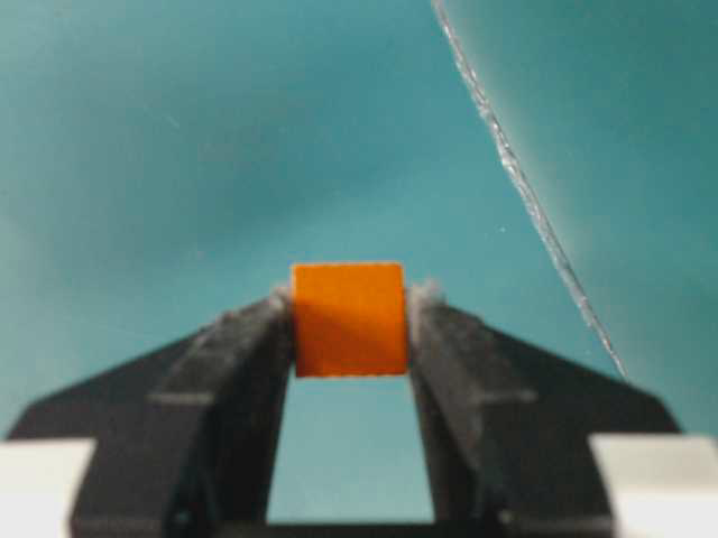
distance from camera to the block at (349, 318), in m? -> 0.153
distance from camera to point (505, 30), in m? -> 0.311
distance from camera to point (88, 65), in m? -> 0.287
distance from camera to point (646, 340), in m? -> 0.303
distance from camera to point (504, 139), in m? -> 0.307
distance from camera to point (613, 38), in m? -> 0.316
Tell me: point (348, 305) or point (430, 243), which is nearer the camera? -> point (348, 305)
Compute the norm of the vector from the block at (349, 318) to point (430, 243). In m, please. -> 0.150
